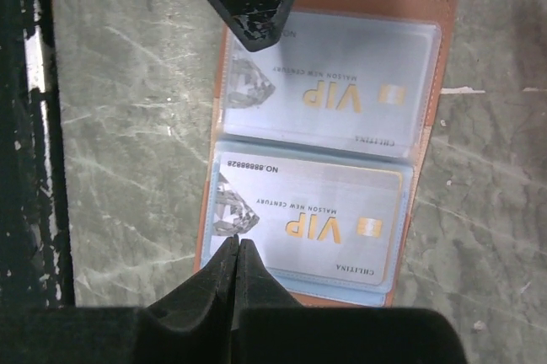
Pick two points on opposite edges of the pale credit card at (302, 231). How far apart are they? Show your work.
Physical span ~ 5.6 cm
Opposite edges: (297, 278), (311, 162)
Span in the image = sqrt((311 - 297)**2 + (278 - 162)**2) = 117 px
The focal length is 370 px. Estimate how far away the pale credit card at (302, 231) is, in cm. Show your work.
Distance = focal length * physical span / span in the image = 370 * 5.6 / 117 = 17.7 cm
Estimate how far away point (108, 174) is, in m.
0.204
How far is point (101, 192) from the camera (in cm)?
20.6
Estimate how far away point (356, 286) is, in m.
0.174
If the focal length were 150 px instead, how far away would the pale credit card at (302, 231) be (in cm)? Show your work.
Distance = focal length * physical span / span in the image = 150 * 5.6 / 117 = 7.2 cm
